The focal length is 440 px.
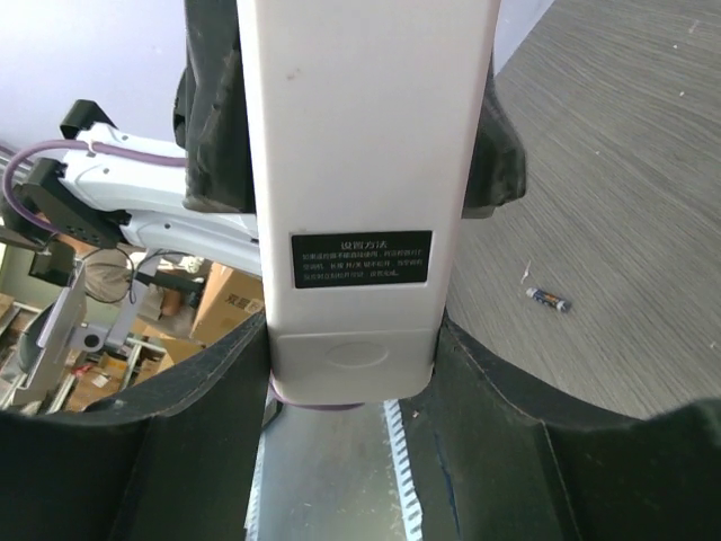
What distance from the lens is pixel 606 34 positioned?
1.471ft

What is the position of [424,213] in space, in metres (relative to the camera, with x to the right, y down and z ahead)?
(0.015, -0.014, 0.108)

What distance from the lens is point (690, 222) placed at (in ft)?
0.989

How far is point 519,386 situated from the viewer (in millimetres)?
86

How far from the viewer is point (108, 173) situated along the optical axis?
14.11 inches

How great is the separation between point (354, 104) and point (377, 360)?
7.4 centimetres

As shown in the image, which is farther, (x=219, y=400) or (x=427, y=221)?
(x=427, y=221)

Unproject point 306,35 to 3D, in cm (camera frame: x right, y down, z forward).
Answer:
(-1.1, -4.6, 8.7)

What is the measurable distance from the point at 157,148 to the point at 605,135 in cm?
39.2

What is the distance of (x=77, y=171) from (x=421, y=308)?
35.6cm

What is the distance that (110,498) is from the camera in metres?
0.056

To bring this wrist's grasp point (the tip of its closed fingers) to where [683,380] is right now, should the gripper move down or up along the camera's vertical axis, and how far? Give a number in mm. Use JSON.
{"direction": "down", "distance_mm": 49}

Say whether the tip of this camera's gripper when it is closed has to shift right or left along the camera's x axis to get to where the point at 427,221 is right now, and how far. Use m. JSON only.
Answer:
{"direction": "right", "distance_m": 0.019}

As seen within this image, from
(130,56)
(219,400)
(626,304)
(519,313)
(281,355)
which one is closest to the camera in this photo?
(219,400)

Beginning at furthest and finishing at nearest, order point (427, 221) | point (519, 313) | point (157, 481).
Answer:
point (519, 313), point (427, 221), point (157, 481)

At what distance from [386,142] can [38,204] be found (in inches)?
15.99

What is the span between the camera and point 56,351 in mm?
590

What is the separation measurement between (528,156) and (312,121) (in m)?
0.438

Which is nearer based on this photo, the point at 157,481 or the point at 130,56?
the point at 157,481

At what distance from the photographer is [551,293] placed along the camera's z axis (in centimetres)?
37.9

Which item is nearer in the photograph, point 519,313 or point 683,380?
point 683,380

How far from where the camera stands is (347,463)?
1.754 ft

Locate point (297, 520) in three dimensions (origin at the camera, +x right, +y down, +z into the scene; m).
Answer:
(-0.085, 0.331, 0.579)

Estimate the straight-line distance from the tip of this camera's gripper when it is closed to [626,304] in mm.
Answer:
257

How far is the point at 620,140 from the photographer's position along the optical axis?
1.248 feet

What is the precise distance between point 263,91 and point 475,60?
4.5 cm

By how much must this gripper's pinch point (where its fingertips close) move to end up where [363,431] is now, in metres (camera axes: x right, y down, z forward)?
(0.004, 0.177, 0.385)
